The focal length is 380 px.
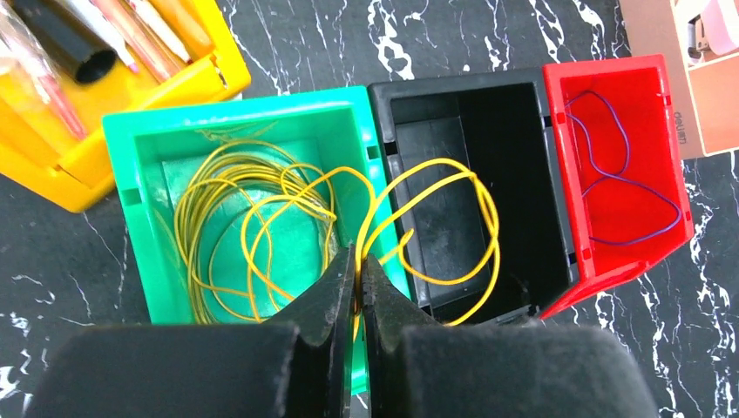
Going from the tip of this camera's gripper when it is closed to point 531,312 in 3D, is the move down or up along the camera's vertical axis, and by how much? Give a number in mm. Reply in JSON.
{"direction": "down", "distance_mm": 54}

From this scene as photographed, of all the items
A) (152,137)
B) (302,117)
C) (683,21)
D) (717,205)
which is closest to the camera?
(152,137)

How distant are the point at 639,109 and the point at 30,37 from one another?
39.8cm

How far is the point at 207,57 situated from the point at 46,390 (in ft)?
0.67

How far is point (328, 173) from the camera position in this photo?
235mm

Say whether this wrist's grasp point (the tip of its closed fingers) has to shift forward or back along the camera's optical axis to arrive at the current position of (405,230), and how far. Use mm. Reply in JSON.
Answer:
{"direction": "forward", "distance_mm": 50}

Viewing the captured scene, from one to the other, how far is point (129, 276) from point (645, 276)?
45.5cm

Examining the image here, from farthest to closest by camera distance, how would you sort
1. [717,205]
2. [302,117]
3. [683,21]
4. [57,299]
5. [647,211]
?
[717,205] > [683,21] > [647,211] > [57,299] > [302,117]

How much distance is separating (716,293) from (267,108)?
1.714 ft

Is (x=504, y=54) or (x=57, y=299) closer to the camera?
(x=57, y=299)

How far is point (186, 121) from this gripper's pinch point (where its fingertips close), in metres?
0.09

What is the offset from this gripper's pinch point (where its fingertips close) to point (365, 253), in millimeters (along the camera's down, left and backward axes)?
(-2, -3, 3)

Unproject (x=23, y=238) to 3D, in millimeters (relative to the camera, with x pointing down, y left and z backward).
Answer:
(14, 188, -206)

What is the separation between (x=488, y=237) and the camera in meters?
0.30

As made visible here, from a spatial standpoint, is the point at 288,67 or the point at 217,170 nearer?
the point at 217,170

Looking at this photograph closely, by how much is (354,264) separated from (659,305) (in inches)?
16.09

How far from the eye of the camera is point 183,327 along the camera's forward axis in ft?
0.11

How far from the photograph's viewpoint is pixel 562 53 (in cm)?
34.5

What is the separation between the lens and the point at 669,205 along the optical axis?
0.28m

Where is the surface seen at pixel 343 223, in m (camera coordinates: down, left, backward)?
(0.007, 0.012, -0.243)

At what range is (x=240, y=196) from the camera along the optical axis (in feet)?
0.79

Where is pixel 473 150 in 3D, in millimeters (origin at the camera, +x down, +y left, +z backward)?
(-49, -87, -296)

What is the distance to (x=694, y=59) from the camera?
347mm

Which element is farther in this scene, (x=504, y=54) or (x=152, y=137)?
(x=504, y=54)

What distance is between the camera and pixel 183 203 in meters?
0.20

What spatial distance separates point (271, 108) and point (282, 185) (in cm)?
7.3

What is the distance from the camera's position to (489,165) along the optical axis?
0.928 feet
